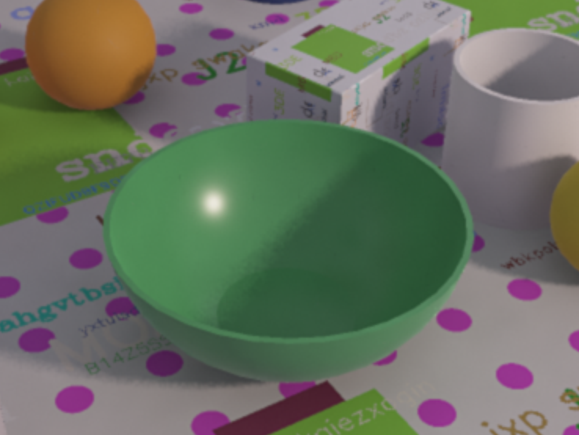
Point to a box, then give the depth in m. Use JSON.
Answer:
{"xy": [363, 65], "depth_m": 0.611}

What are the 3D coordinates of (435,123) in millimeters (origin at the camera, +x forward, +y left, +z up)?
(686, -87, 56)

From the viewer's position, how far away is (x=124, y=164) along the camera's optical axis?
65.8 cm

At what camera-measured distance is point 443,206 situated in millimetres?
544

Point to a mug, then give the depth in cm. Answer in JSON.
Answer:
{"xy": [520, 135], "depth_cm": 57.9}

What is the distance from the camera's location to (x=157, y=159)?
1.826 ft

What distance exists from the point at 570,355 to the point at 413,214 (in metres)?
0.100

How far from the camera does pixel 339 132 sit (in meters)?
0.580

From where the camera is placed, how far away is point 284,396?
51.3 centimetres

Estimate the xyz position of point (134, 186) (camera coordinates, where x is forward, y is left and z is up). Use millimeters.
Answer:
(544, 74, 15)

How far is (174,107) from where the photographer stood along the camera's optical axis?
70.8cm

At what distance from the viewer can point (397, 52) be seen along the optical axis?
623 mm

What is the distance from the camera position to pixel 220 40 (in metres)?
0.779
